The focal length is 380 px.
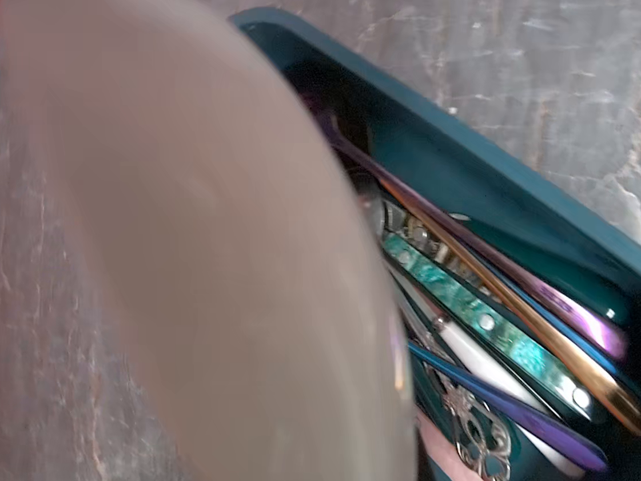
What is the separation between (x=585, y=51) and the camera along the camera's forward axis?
0.145 m

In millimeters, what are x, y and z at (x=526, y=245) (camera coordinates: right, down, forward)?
(87, 2, 150)

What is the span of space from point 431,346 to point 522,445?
0.055 metres

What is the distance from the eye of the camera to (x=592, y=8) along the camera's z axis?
0.143 meters

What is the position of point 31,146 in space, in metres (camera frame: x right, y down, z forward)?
(-0.261, -0.082, 0.410)

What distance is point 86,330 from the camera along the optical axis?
14.59 inches

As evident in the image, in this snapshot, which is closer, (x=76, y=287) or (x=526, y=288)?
(x=526, y=288)

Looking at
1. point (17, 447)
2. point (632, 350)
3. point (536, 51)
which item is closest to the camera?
point (632, 350)

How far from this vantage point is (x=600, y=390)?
0.134 m

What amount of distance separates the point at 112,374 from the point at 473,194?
1.053 feet

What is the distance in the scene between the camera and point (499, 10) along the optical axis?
0.165 metres

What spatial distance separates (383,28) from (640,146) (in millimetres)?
134

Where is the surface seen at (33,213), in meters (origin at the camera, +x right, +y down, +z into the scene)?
(-0.259, -0.025, 0.412)

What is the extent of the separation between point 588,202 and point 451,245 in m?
0.061

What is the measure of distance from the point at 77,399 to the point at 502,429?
366 millimetres

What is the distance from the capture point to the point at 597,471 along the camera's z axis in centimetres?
13.7

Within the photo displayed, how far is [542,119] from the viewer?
156 mm

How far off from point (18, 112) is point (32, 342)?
204 millimetres

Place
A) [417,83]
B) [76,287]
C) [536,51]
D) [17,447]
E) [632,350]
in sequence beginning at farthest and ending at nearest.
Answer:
[17,447] > [76,287] > [417,83] > [536,51] > [632,350]

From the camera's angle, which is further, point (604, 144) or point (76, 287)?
point (76, 287)

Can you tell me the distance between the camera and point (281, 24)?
0.153 meters

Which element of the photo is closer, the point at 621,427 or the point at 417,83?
the point at 621,427

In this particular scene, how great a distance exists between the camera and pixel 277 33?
16.1 cm
